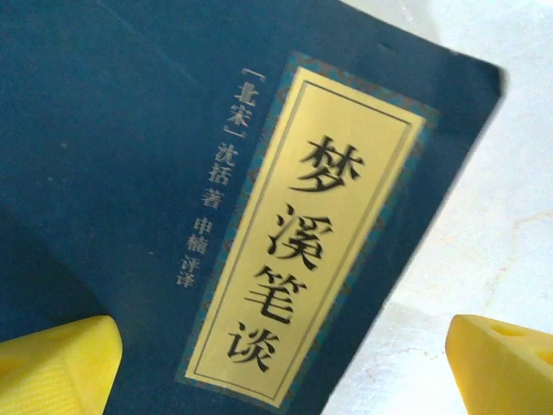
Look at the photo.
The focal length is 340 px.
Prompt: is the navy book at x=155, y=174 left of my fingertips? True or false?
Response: True.

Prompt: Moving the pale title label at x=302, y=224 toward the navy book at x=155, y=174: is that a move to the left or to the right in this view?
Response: Left.

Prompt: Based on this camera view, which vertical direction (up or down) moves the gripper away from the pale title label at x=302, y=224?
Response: Down.

